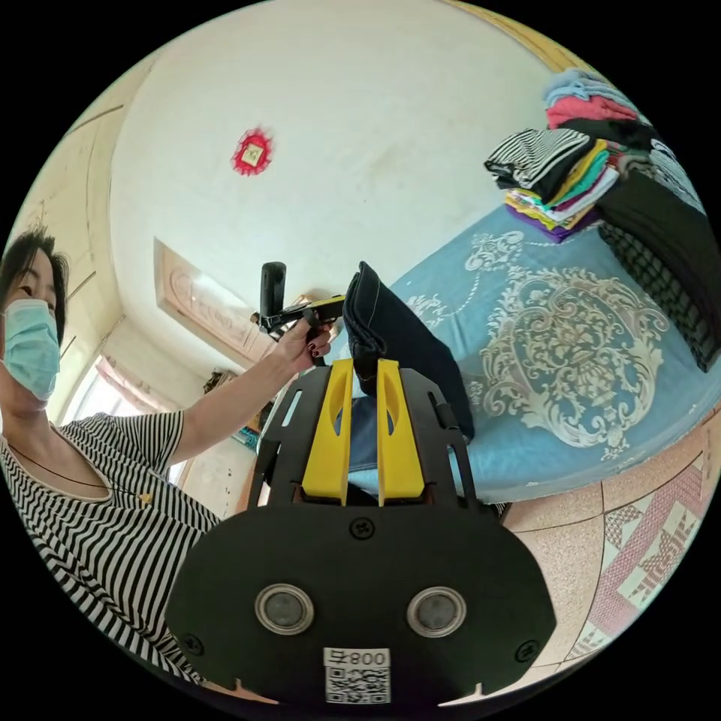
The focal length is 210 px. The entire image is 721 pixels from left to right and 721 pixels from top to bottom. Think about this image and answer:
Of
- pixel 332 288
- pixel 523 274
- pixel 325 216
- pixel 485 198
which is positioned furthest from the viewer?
pixel 332 288

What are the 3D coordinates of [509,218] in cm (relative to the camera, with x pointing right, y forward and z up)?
(57.4, 58.2, 58.1)

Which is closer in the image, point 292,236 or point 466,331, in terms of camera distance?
point 466,331

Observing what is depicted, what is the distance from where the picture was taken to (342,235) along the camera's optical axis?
0.962 metres

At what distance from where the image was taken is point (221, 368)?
2.408 metres

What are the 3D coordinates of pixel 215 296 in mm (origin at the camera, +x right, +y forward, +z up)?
(-1302, 1530, 618)

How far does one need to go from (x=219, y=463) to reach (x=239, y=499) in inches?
24.74

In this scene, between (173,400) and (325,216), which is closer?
(325,216)

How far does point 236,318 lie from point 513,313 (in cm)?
203.7

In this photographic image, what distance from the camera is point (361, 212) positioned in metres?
0.854

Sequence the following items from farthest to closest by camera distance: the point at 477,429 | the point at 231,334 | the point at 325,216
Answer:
the point at 231,334
the point at 325,216
the point at 477,429

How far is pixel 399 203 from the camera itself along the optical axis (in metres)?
0.795

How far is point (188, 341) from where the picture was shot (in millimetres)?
2101

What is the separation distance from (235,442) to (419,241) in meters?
3.436

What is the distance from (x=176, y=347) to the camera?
7.500ft

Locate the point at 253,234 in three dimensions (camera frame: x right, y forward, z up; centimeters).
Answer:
(-64.1, 99.4, 76.9)

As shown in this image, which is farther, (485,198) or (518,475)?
(485,198)

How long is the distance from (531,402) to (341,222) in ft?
3.511

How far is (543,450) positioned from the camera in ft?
0.791

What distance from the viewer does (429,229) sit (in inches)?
33.93

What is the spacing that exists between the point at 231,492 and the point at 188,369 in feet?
6.490

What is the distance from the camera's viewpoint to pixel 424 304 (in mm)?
752

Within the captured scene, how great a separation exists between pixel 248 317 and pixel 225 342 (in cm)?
73.1
